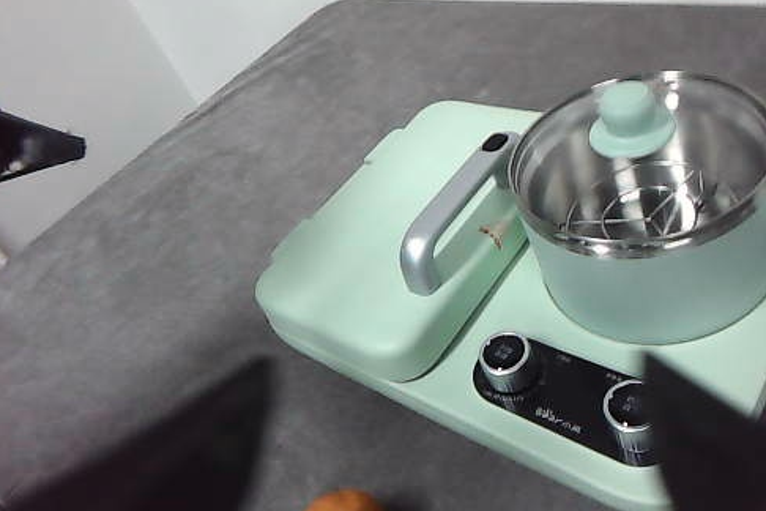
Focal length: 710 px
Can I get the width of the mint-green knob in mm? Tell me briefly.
Approximately 44 mm.
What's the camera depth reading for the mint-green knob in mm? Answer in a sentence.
It's 402 mm away.
